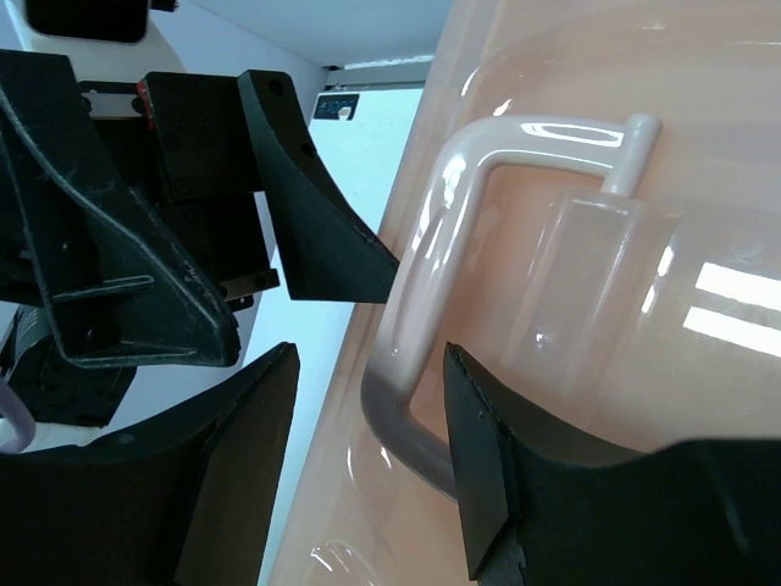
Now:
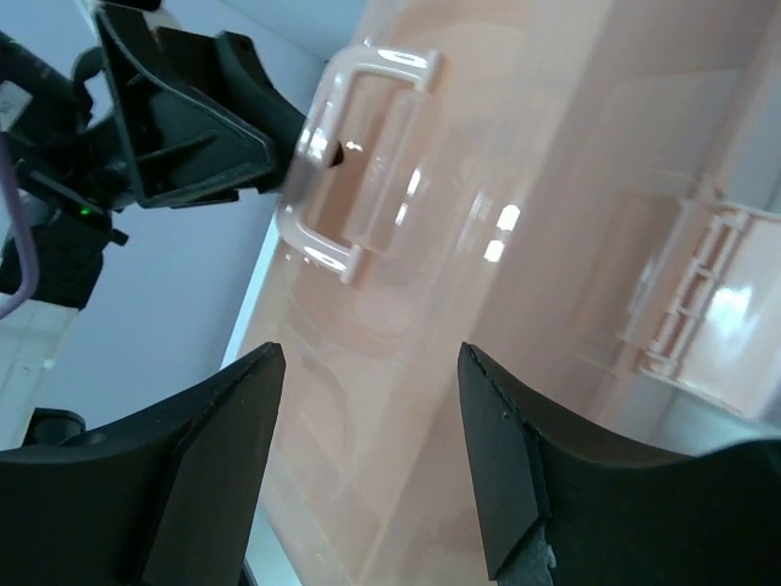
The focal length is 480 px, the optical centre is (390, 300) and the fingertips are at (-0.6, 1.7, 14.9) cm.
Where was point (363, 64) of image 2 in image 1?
[501, 150]
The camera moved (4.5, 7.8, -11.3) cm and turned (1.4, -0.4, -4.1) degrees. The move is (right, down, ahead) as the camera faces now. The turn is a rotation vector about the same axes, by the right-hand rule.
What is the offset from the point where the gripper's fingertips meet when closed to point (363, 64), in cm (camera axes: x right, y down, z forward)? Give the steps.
Same point in image 1: (501, 150)
Lens distortion: small
Without the rotation = (501, 150) rotated by (-1.4, 0.4, 4.1) degrees = (514, 171)
Disparity in x = 514 - 363 = 151 px
Pixels from centre = 514 - 390 = 124 px
Depth = (focal length * move right - pixels from centre * move ahead) / disparity = (480 * 4.5 - 124 * (-11.3)) / 151 = (2160 - (-1401.2)) / 151 = 3561.2 / 151 = 23.6 cm
Right of the camera = (x - centre x) * depth / focal length = (363 - 390) * 23.6 / 480 = -1.3 cm
Down from the camera = (y - centre y) * depth / focal length = (64 - 300) * 23.6 / 480 = -11.6 cm
Offset = (right, down, depth) - fingertips = (-1.3, -11.6, 23.6) - (-0.6, 1.7, 14.9) = (-0.7, -13.3, 8.7) cm
If I closed now, would that point be between the fingertips? no
